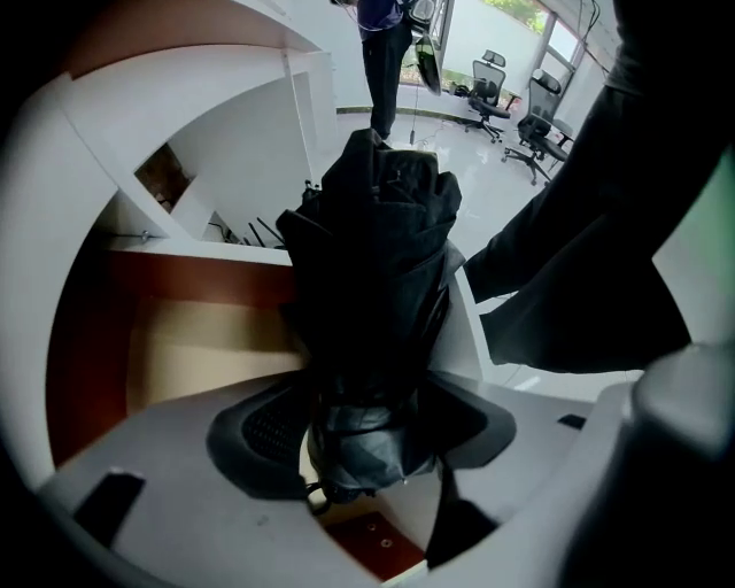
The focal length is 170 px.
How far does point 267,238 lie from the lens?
711 millimetres

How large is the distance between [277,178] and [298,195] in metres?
0.10

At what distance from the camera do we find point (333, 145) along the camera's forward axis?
1.18 m

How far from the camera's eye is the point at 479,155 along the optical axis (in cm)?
149.8

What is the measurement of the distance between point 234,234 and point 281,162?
416 millimetres

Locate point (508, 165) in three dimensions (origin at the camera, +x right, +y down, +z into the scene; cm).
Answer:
(168.9, -148.9, 149.1)

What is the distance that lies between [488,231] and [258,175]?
138.9 cm

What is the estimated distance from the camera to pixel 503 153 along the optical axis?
1.59m

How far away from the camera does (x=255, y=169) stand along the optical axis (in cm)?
46.6

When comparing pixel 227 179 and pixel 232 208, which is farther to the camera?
pixel 232 208

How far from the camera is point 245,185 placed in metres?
0.50

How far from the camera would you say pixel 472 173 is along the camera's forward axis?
1335mm

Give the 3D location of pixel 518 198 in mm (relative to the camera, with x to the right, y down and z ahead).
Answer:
(1472, -892, 1271)

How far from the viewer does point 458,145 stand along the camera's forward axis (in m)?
1.53

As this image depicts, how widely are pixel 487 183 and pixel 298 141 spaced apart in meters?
1.70
